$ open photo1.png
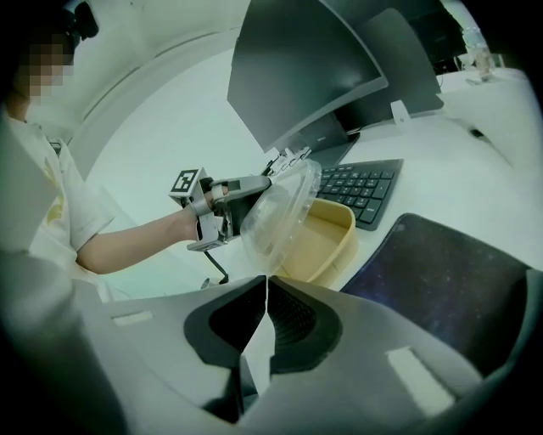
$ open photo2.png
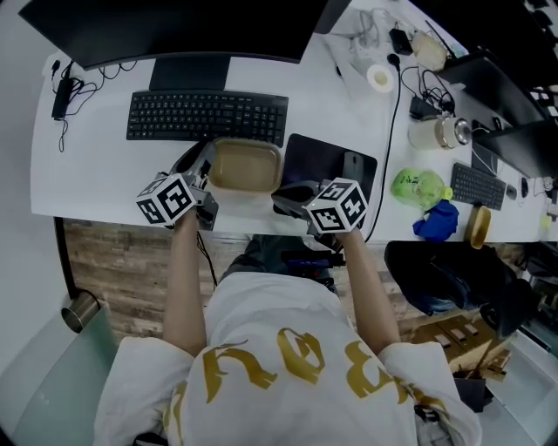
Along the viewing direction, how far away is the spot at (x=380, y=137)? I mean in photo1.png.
22.7 centimeters.
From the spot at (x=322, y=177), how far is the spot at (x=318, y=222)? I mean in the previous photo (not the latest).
11.4 centimeters.
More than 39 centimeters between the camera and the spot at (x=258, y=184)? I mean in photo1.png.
No.
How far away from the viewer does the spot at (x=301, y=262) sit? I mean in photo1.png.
17.8 centimeters.
